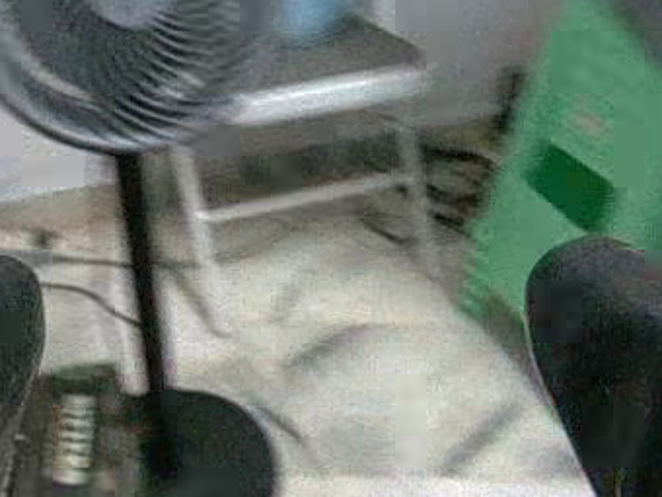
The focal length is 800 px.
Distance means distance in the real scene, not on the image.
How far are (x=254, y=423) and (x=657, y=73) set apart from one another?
0.656m

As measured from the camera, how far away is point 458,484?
1050mm

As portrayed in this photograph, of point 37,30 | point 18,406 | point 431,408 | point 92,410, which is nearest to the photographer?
point 18,406

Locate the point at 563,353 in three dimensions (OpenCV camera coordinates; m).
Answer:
(0.027, 0.012, 0.096)

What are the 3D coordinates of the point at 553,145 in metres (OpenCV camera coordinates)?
(0.291, -0.135, 1.082)

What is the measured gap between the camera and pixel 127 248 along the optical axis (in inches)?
32.40

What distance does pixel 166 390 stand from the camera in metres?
0.928

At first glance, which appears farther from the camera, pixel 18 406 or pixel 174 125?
pixel 174 125

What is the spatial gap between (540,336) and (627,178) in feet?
3.090

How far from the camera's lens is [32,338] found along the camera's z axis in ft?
0.311

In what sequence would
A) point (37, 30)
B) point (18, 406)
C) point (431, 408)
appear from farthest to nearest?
point (431, 408)
point (37, 30)
point (18, 406)

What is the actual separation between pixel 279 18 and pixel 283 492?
624 millimetres

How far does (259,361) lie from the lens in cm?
120.6

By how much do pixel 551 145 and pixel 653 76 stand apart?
17.6 cm

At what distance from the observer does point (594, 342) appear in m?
0.089

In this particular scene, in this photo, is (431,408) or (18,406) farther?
(431,408)

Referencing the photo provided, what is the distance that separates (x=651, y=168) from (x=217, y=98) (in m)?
0.556

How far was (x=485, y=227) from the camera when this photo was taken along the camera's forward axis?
1235mm

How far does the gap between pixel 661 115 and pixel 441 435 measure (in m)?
0.497

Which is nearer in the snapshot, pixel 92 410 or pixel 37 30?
pixel 37 30

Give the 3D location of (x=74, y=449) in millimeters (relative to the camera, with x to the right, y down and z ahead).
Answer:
(-291, 229, 875)

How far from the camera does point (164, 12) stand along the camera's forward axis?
0.598m

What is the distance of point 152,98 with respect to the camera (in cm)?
62.0
